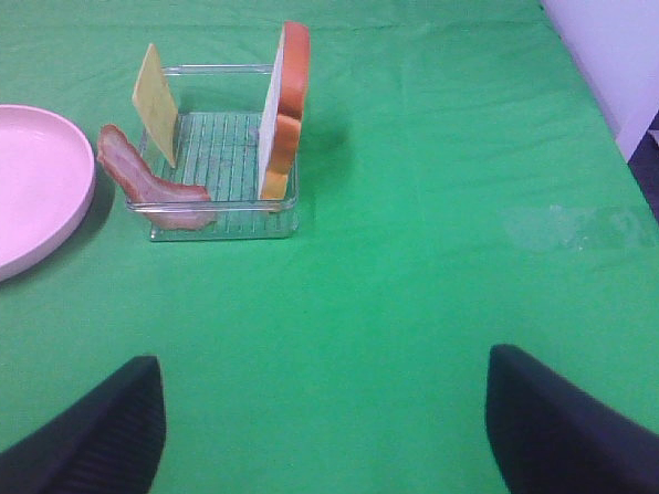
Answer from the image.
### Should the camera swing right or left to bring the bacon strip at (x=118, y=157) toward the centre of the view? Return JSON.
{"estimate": "left"}

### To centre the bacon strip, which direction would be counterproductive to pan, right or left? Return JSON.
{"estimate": "right"}

